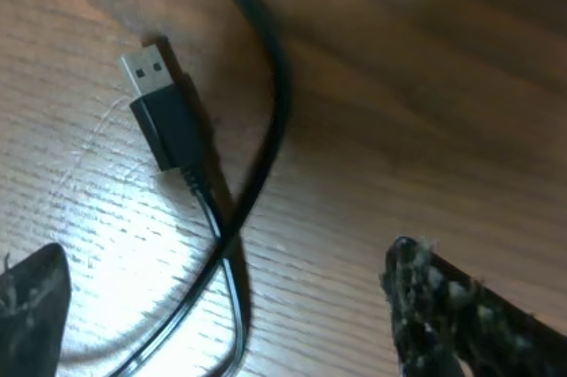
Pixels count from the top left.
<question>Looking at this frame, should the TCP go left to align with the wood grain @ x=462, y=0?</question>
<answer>No</answer>
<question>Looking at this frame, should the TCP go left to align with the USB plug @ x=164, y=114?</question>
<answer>Yes</answer>
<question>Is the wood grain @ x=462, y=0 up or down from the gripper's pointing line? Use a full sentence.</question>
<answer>To aim directly at the wood grain @ x=462, y=0, the end effector must shift, in its own frame, up.</answer>
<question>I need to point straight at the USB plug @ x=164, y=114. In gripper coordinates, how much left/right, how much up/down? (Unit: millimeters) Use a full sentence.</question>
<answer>Aligning the claw with the USB plug @ x=164, y=114 in the gripper's frame takes 15mm left and 26mm up.</answer>
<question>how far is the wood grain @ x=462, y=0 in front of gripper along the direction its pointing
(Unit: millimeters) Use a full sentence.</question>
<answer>Along the gripper's pointing direction, the wood grain @ x=462, y=0 lies ahead of the fingertips by 48mm.</answer>
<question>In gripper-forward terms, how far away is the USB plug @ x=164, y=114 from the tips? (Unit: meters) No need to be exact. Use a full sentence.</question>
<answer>Along the gripper's pointing direction, the USB plug @ x=164, y=114 lies ahead of the fingertips by 0.04m.</answer>
